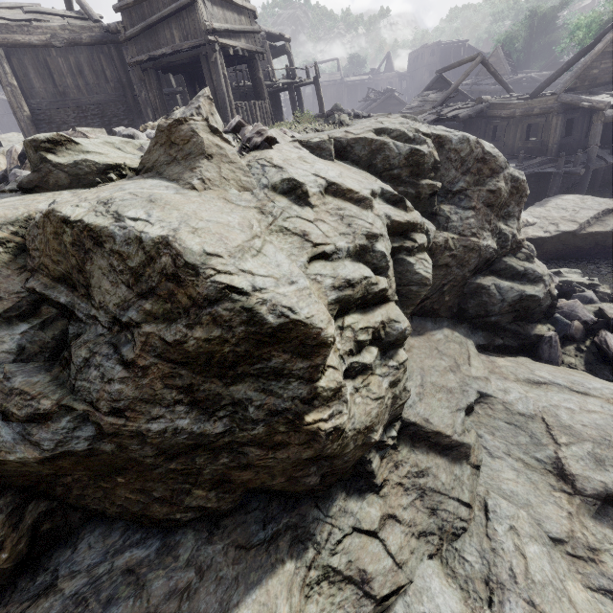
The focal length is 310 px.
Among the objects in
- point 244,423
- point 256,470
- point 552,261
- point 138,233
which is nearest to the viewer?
point 138,233

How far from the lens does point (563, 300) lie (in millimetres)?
9484

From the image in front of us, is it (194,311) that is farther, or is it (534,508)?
(534,508)

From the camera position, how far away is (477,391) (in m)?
6.14

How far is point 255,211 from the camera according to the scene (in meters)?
3.60

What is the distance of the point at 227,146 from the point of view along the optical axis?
3807mm

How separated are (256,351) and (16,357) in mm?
2158

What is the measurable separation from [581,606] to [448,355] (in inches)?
158

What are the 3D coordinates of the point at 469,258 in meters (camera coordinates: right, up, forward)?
(3.89, 1.15, 7.30)

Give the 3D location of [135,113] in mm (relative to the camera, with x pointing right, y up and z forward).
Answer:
(-9727, 10980, 17438)

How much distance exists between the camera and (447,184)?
7.31 meters

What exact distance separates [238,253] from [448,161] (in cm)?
668

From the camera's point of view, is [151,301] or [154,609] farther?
[154,609]

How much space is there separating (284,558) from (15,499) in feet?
10.1

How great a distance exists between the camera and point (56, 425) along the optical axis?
8.54 feet

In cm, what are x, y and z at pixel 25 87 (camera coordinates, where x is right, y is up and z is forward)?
(-1351, 1052, 1473)

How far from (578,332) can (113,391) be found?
1088 cm

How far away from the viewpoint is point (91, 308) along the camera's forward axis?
287 centimetres

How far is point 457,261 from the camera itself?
23.6ft

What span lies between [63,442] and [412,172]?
283 inches

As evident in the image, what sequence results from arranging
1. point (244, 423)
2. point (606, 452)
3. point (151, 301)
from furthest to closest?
point (606, 452) → point (244, 423) → point (151, 301)

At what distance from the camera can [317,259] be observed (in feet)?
12.3

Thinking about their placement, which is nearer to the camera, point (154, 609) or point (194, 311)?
point (194, 311)
